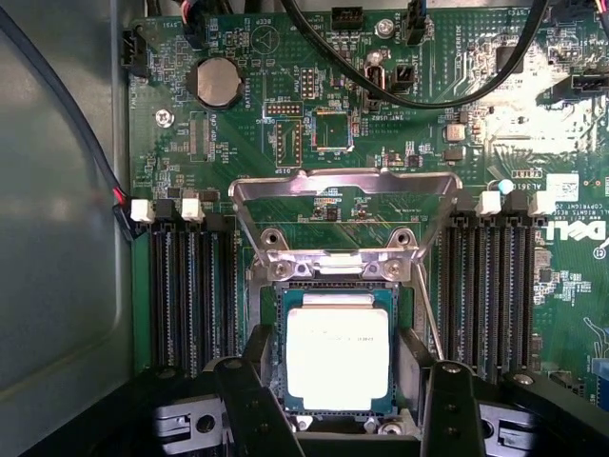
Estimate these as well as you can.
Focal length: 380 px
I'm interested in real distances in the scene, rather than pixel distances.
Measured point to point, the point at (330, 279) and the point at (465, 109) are 9.2 cm apart.
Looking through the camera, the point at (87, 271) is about 13.9 cm away.
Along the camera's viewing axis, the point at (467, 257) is 15.8 cm out.
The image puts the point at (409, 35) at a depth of 15.1 cm.
